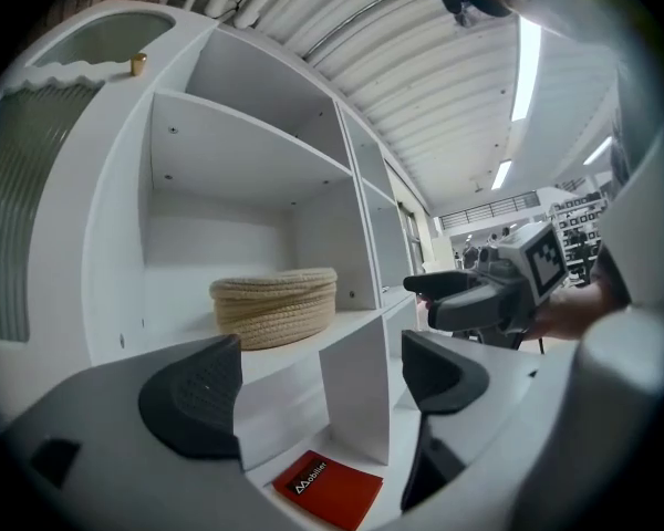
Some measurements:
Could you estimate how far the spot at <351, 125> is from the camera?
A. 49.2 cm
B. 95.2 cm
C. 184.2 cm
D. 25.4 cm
A. 49.2 cm
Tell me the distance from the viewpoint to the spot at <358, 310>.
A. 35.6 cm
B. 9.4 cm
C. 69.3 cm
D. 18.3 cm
A. 35.6 cm
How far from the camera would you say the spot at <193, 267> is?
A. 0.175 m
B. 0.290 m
B. 0.290 m
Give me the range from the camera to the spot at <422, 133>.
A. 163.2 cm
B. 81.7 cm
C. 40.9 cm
A. 163.2 cm
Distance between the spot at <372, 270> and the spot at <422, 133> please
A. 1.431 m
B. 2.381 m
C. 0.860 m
B. 2.381 m
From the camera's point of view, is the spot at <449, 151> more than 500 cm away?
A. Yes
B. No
B. No
